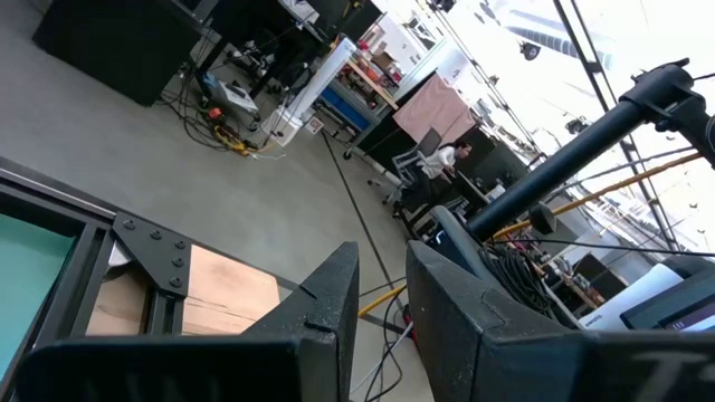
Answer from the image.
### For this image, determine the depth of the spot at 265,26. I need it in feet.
8.8

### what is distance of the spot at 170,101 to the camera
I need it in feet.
7.8

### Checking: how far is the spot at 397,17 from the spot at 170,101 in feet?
10.1

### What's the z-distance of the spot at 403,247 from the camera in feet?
12.1

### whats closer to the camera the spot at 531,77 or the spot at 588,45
spot at 588,45

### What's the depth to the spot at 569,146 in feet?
1.9

